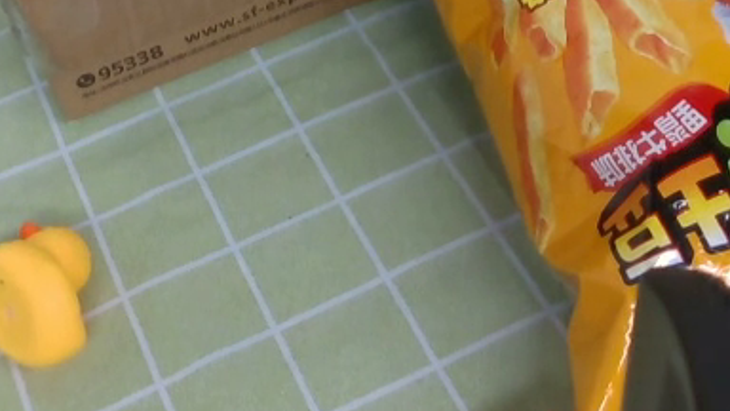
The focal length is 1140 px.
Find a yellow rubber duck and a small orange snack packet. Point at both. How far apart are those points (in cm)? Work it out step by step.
Yellow rubber duck: at (31, 280), depth: about 42.5 cm
Small orange snack packet: at (681, 105), depth: about 38.8 cm
Difference in the image plane: about 23.6 cm
Depth difference = 42.5 - 38.8 = 3.7 cm
Total distance = sqrt(difference in the image plane^2 + depth difference^2) = sqrt(23.6^2 + 3.7^2) = 23.9 cm
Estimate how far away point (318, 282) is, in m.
0.455
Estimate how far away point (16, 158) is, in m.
0.509
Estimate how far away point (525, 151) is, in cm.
41.4
